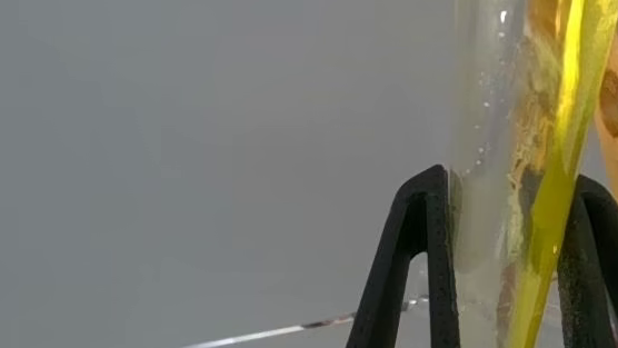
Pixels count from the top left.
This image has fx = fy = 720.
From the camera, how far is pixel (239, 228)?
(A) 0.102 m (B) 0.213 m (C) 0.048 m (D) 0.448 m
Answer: D
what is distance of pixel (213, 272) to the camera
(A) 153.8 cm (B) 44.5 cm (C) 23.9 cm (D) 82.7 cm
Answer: B
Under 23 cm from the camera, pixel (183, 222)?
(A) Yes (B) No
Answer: B
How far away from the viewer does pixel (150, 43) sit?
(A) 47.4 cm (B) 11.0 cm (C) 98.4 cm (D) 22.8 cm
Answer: A
